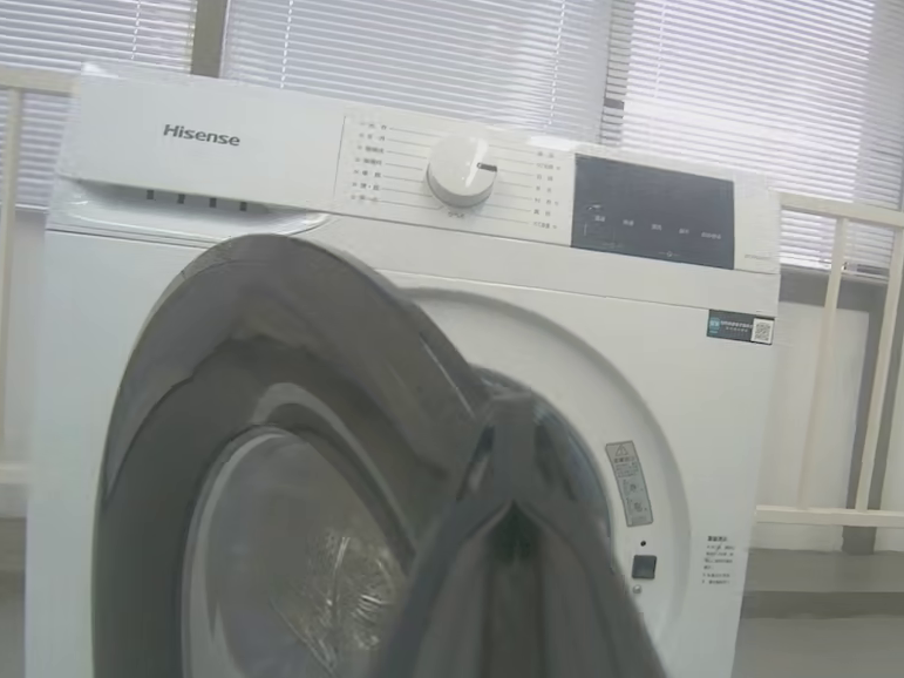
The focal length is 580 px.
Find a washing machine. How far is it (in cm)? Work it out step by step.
Position in the image: (455, 231)
Edges: (36, 402), (761, 441)
Size in the image = sqrt((761 - 36)^2 + (441 - 402)^2) = 726 px
Actual size: about 57.1 cm
Distance from the camera = focal length * actual size / size in the image = 580 * 57.1 / 726 = 45.6 cm
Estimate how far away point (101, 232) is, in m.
0.41
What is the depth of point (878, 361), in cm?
141.1
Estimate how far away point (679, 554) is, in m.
0.52
